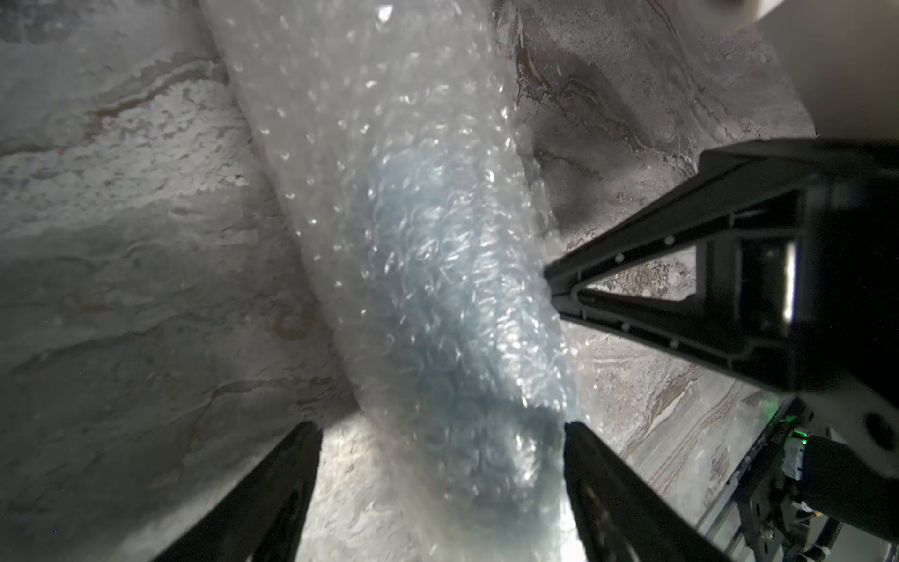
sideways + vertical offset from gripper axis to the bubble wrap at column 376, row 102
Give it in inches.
It's 0.8 in left and 3.4 in up in the gripper's frame.
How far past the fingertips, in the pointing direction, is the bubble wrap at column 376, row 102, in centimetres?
Something like 4.2 cm.
